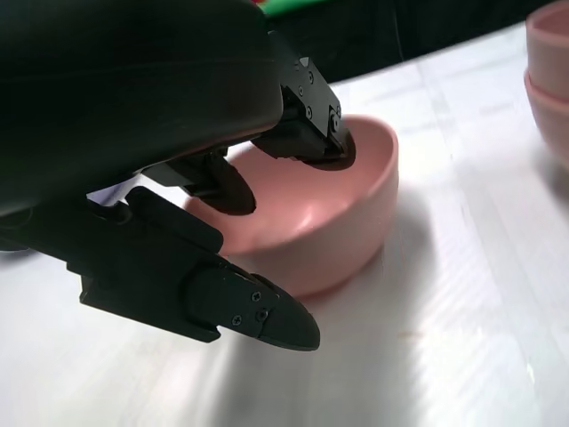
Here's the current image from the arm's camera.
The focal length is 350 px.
The point at (x=507, y=249) or the point at (x=323, y=49), farther from camera? -> the point at (x=323, y=49)
By how much does the camera's distance to the point at (x=60, y=297) exceed its distance to the point at (x=338, y=146)? -> 16.2 centimetres
How far would I have to move to get from the point at (x=120, y=382) to the point at (x=468, y=217) in a straight line? -> 21.3 centimetres
Pick the farther one: the point at (x=342, y=350) or the point at (x=120, y=382). -> the point at (x=120, y=382)
40 centimetres — is the point at (x=468, y=217) closer than that to the camera? Return a boolean. -> true
